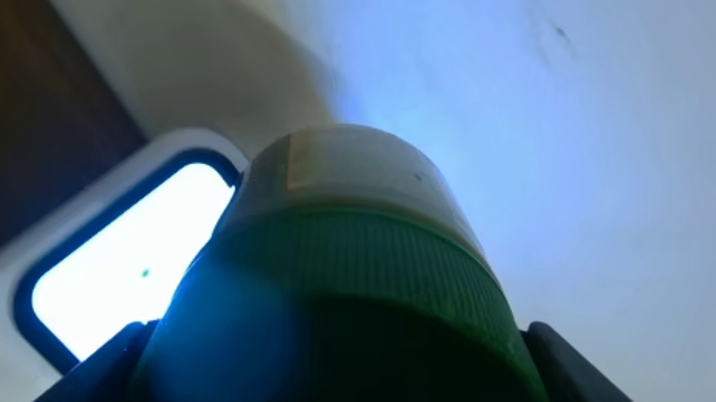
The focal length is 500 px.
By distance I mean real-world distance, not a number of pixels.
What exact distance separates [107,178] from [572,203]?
0.163 meters

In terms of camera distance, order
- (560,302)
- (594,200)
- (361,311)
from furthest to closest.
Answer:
(560,302) → (594,200) → (361,311)

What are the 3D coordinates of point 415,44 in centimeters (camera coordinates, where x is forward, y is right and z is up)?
(18.1, 2.1, 5.7)

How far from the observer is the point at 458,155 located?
0.647ft

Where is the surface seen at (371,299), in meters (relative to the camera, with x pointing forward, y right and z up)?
(0.067, 0.002, -0.013)

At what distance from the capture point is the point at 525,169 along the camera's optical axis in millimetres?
189

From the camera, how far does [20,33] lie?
0.733 ft

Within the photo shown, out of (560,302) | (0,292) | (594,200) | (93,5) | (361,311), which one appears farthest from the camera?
(93,5)

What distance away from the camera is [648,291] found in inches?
7.65

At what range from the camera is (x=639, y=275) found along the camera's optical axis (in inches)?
7.57

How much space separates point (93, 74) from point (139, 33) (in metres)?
0.039

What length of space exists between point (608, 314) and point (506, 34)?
11.9 centimetres

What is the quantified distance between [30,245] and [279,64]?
4.58 inches

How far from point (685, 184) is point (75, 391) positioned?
0.588ft

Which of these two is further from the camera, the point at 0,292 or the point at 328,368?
the point at 0,292

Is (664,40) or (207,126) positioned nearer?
(664,40)

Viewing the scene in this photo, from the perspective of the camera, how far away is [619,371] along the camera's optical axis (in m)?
0.220

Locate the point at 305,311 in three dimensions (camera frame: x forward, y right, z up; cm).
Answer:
(6.7, -0.7, -1.5)

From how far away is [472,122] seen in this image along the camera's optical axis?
187mm

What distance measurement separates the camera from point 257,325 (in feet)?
0.221

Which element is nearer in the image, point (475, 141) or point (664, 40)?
point (664, 40)

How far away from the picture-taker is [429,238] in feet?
0.271

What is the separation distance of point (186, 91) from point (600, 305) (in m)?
0.206
